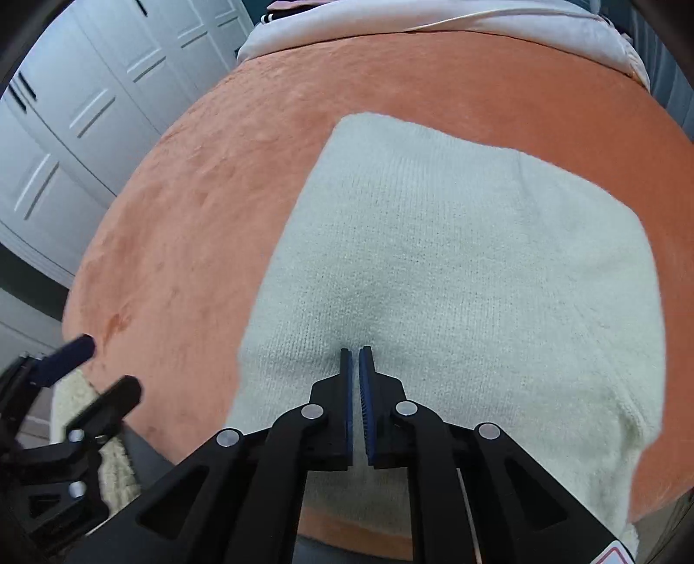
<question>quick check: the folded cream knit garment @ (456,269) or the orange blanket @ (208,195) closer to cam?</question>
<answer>It looks like the folded cream knit garment is nearer.</answer>
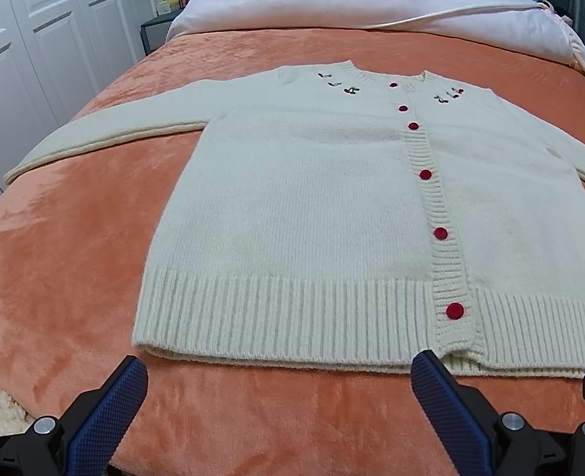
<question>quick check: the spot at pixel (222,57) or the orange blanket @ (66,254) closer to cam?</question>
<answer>It looks like the orange blanket @ (66,254) is nearer.</answer>
